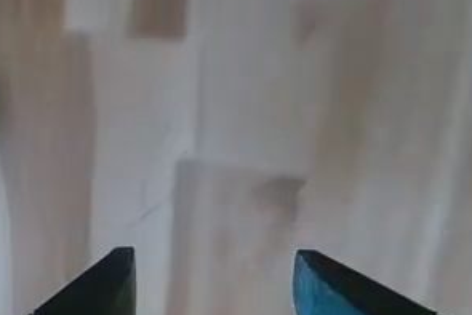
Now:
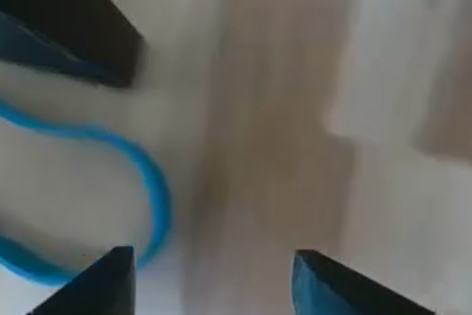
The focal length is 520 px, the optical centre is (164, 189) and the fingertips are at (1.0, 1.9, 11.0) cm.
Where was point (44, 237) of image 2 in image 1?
out of view
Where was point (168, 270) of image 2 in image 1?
out of view
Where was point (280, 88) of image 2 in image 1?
[29, 3]
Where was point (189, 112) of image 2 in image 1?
out of view
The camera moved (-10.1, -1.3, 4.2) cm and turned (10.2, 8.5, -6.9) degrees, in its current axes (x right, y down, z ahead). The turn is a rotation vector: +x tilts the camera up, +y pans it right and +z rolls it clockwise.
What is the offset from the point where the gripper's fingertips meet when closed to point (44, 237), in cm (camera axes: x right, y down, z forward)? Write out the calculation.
In image 1: out of view, so can't triangulate
Estimated depth ≈ 15.7 cm
Right of the camera = (x − centre x) × depth ÷ focal length = (44 − 164) × 15.7 ÷ 520 = -3.6 cm
Down from the camera = (y − centre y) × depth ÷ focal length = (237 − 189) × 15.7 ÷ 520 = 1.4 cm
Offset = (right, down, depth) − fingertips = (-3.6, 1.4, 15.7) − (1.0, 1.9, 11.0) = (-4.6, -0.5, 4.7) cm
Between the fingers? no
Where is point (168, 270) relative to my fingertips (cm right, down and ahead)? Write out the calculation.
In image 1: out of view, so can't triangulate
Estimated depth ≈ 15.1 cm
Right of the camera = (x − centre x) × depth ÷ focal length = (168 − 164) × 15.1 ÷ 520 = 0.1 cm
Down from the camera = (y − centre y) × depth ÷ focal length = (270 − 189) × 15.1 ÷ 520 = 2.4 cm
Offset = (right, down, depth) − fingertips = (0.1, 2.4, 15.1) − (1.0, 1.9, 11.0) = (-0.9, 0.5, 4.1) cm
Between the fingers? no
